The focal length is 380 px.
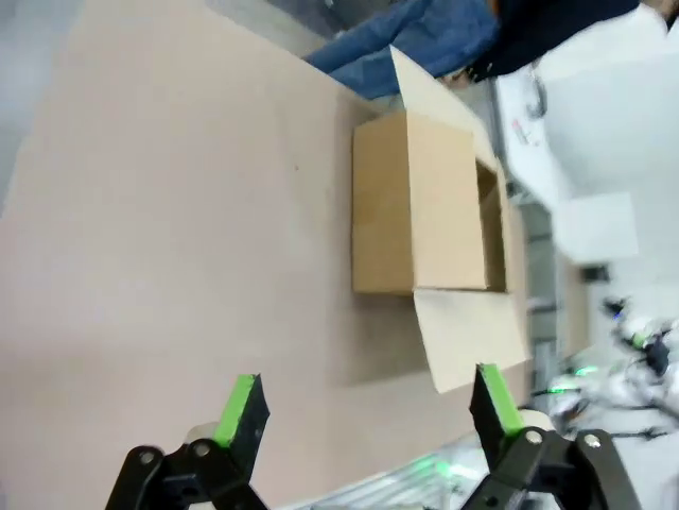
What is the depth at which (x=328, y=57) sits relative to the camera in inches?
46.84

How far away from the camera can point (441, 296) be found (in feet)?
1.654

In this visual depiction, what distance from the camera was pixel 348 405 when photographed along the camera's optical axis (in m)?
0.507

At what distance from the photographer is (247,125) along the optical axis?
0.424 metres

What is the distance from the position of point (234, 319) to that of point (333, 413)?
0.194 meters

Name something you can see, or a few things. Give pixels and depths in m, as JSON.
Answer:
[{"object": "table", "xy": [159, 213], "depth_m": 0.342}, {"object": "box", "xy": [419, 208], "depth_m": 0.475}]

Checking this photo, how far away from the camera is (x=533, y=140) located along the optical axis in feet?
4.479

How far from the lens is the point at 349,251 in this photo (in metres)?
0.534

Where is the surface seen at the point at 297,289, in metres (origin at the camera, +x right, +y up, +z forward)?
(-0.060, -0.018, 0.462)

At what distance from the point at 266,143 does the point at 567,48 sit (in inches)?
87.21

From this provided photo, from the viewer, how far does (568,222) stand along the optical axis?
198.7cm

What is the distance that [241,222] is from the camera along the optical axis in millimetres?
412

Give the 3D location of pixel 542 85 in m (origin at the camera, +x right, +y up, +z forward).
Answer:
(1.151, 1.110, 1.866)

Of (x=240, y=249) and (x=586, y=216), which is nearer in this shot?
(x=240, y=249)

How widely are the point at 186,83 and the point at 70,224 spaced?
0.201 metres

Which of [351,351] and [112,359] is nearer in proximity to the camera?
[112,359]

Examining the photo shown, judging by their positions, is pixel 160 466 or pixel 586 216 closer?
pixel 160 466

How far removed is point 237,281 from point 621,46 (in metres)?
2.362
